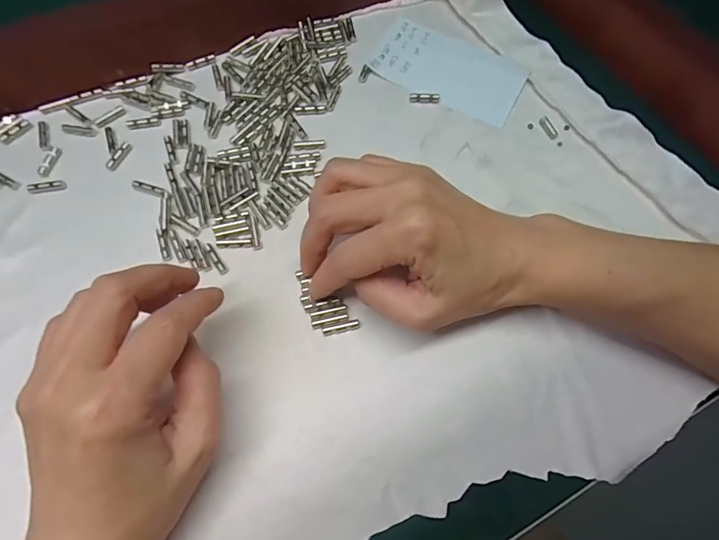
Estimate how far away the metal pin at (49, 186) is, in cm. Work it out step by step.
Edges: (26, 190), (66, 183)
Actual size ≈ 2.4 cm
Size in the image = √((66 − 26)² + (190 − 183)²) = 41 px
Focal length ≈ 430 px
Depth = focal length × actual size ÷ size in the image = 430 × 2.4 ÷ 41 = 25.2 cm
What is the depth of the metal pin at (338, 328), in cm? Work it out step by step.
Edges: (322, 332), (360, 323)
Actual size ≈ 2.1 cm
Size in the image = √((360 − 322)² + (332 − 323)²) = 39 px
Depth = focal length × actual size ÷ size in the image = 430 × 2.1 ÷ 39 = 23.2 cm
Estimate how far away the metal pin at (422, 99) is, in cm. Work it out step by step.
Edges: (408, 97), (440, 99)
Actual size ≈ 2.1 cm
Size in the image = √((440 − 408)² + (99 − 97)²) = 32 px
Depth = focal length × actual size ÷ size in the image = 430 × 2.1 ÷ 32 = 28.2 cm
